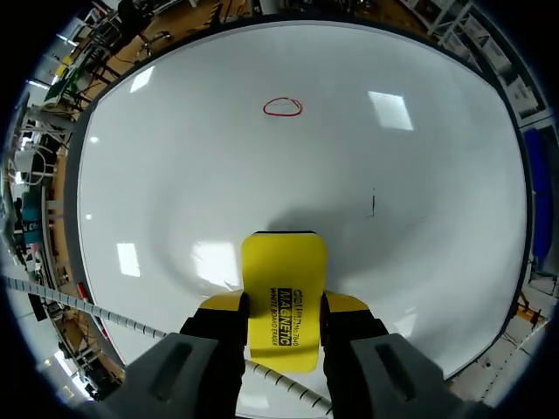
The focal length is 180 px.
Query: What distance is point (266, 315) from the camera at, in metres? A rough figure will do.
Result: Around 0.09m.
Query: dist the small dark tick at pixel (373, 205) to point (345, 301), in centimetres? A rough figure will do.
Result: Around 9cm.
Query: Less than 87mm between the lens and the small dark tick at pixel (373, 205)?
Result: No.
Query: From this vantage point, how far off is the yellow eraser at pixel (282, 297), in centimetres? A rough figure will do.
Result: Around 9cm.
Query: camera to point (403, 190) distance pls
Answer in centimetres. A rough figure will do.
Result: Around 14cm.
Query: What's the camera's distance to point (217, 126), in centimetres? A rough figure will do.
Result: Around 15cm.
